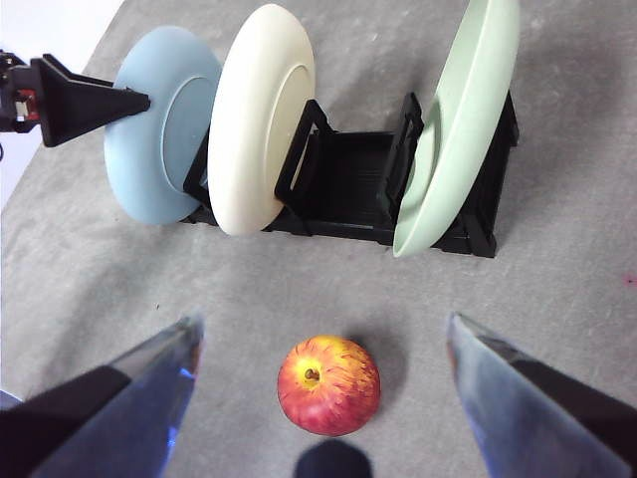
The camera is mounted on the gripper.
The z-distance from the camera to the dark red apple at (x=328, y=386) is 312 millimetres.
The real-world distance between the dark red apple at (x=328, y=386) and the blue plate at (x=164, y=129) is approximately 277 millimetres.
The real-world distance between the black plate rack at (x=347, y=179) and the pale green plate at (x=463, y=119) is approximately 237 millimetres.
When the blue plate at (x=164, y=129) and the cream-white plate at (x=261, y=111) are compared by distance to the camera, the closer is the cream-white plate.
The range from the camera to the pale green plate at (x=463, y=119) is 226 millimetres.
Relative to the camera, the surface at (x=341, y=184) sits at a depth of 459 millimetres.
